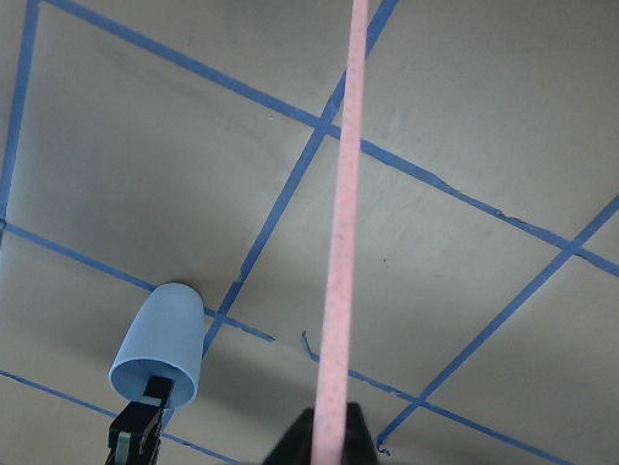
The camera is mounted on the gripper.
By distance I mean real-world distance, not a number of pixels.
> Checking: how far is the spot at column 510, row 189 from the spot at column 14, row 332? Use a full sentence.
The spot at column 510, row 189 and the spot at column 14, row 332 sit about 553 millimeters from each other.
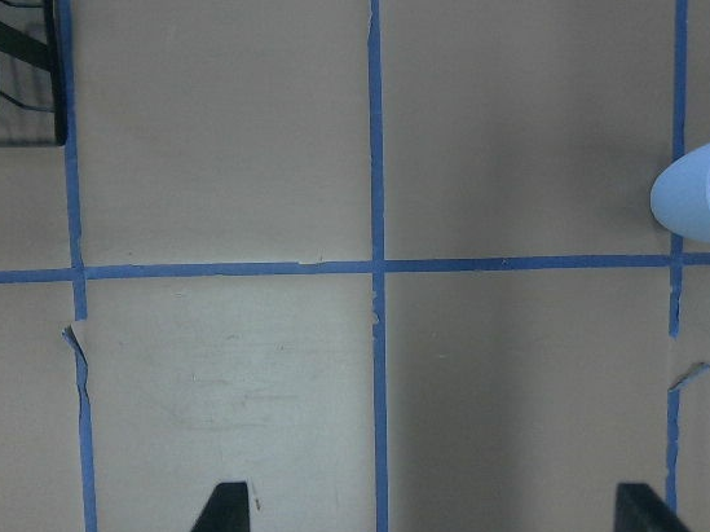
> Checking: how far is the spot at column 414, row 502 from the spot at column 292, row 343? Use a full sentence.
The spot at column 414, row 502 and the spot at column 292, row 343 sit about 166 millimeters from each other.
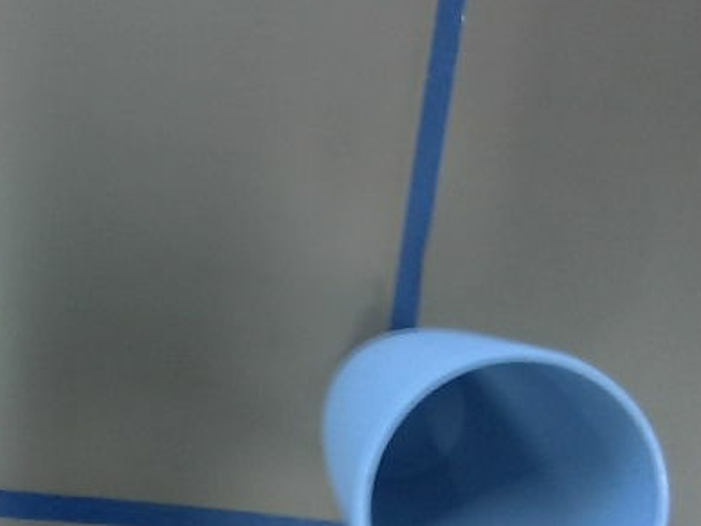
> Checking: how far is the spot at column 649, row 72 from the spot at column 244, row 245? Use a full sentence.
The spot at column 649, row 72 and the spot at column 244, row 245 sit about 163 millimeters from each other.
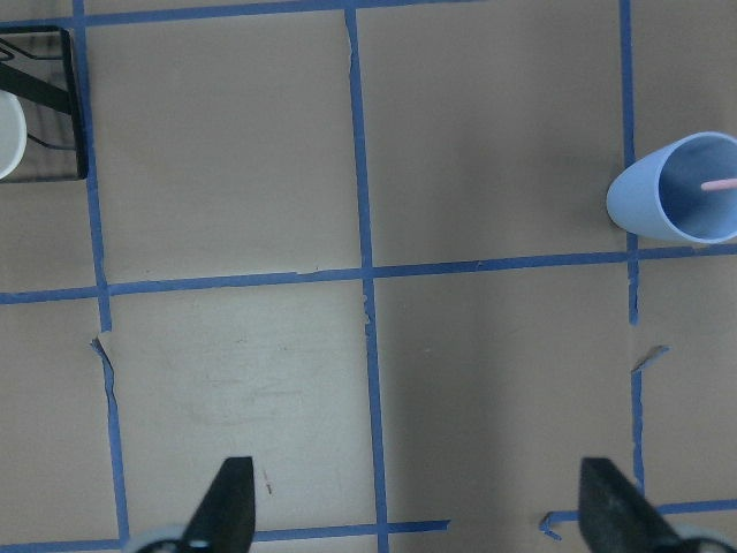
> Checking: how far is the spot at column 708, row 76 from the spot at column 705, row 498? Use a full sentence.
The spot at column 708, row 76 and the spot at column 705, row 498 sit about 387 millimeters from each other.
